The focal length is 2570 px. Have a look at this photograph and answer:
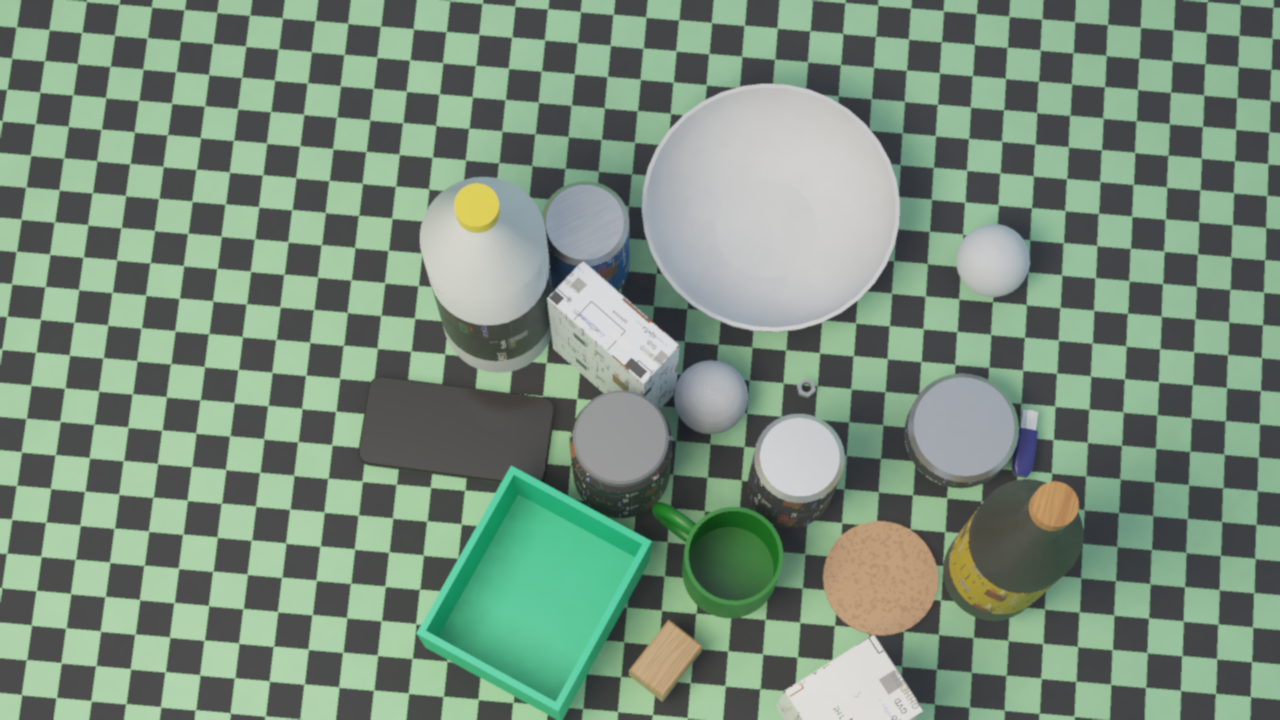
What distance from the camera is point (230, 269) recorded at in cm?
202.8

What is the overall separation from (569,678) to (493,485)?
191 mm

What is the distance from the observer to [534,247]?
5.840 feet

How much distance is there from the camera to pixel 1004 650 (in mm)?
1962

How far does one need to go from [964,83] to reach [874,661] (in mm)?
501

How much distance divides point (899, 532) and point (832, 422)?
10.0cm

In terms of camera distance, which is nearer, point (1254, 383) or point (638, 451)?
point (638, 451)

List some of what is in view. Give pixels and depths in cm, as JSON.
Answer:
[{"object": "ball", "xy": [993, 260], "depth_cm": 197.4}, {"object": "mug", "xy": [726, 558], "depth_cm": 197.3}]

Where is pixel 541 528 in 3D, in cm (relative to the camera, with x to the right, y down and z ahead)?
(-7.6, 13.0, 197.9)

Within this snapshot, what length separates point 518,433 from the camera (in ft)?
6.530

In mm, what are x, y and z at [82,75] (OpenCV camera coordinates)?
(-447, -228, 2064)

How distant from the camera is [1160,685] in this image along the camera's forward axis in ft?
6.419

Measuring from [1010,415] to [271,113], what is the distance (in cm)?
63.2

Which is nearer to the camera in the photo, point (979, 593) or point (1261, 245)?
point (979, 593)

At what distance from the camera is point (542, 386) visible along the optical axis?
200.7 cm

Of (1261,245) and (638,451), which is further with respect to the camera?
(1261,245)

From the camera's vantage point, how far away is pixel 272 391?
2.006 meters

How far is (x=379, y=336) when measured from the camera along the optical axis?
6.614 feet
